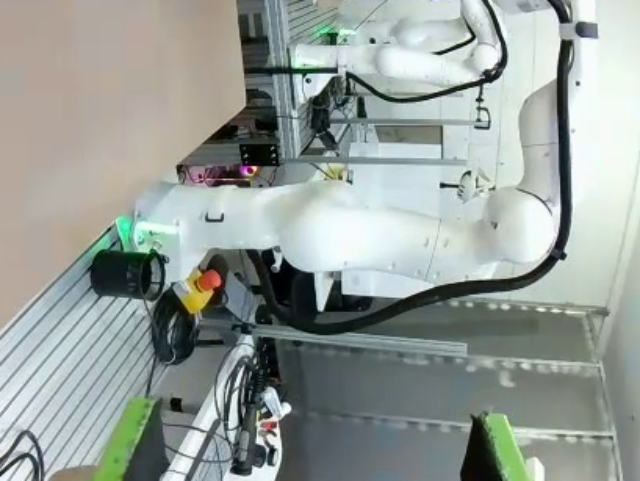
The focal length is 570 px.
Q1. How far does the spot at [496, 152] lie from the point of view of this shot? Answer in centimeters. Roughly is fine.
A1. 328 cm

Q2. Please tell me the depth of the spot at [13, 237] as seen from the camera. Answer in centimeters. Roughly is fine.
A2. 52 cm

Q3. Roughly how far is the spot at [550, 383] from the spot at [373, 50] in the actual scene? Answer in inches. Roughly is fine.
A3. 99 in

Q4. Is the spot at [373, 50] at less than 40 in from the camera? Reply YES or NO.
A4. NO

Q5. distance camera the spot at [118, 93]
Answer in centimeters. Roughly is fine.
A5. 69 cm

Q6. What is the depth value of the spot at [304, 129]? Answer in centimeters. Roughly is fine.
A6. 204 cm

